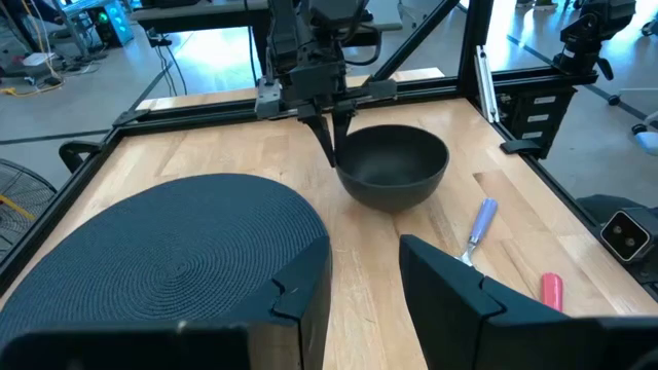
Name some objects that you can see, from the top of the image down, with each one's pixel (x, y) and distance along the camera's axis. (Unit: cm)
black fan: [24, 193]; 131.2 cm
dark round placemat: [194, 248]; 42.2 cm
red handle utensil: [552, 288]; 33.4 cm

